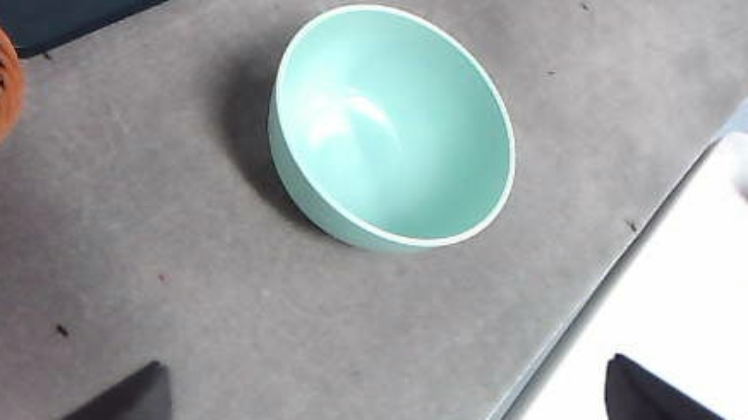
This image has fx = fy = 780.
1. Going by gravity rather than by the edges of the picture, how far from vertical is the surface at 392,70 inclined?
about 26 degrees
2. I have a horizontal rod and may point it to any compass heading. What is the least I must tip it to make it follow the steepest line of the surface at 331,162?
about 3 degrees
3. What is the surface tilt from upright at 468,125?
about 23 degrees
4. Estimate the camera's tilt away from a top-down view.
about 35 degrees
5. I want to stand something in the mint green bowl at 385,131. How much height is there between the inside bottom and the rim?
about 5.2 centimetres
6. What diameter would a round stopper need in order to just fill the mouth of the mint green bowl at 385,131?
about 11.3 centimetres
